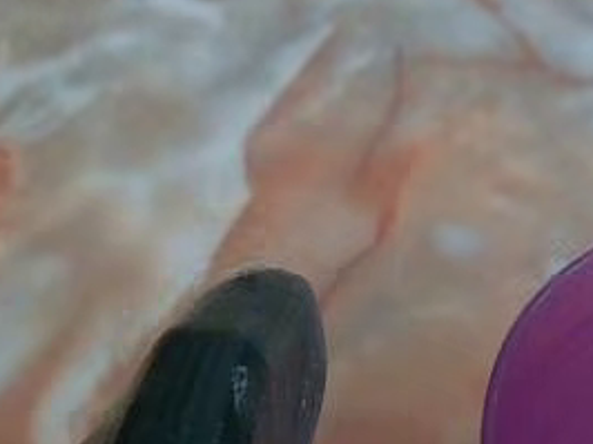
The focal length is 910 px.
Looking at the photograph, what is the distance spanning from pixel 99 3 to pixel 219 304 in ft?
0.80

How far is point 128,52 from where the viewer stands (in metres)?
0.29

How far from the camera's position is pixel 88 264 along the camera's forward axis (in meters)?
0.25

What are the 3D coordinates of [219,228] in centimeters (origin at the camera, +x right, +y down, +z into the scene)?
(-2.0, 0.2, 24.7)

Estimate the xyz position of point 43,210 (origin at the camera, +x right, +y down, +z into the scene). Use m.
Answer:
(-0.069, -0.003, 0.259)

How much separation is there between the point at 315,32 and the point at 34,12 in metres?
0.10

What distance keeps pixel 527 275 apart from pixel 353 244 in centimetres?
4.6

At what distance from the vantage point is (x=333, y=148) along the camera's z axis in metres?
0.26

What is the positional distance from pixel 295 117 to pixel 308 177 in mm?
23

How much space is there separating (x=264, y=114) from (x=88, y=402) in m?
0.10

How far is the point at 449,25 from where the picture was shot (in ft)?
0.93

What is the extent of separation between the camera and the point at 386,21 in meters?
0.29

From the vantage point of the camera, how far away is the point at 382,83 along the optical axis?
0.889 feet

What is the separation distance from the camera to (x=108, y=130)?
27.5 centimetres

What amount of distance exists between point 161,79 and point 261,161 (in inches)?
1.90

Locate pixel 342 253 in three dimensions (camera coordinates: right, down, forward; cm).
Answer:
(1.2, 0.8, 23.6)

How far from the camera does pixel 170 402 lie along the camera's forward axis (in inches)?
2.74

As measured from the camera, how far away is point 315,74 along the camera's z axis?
0.909 ft
